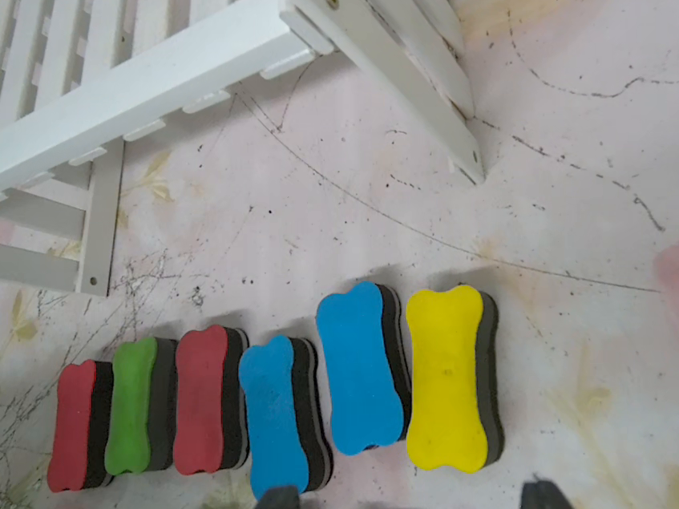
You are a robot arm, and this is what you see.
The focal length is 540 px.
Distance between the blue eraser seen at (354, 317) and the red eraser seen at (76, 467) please ~209 mm
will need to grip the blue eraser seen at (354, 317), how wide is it ~39 mm
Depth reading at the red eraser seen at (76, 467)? ~326 mm
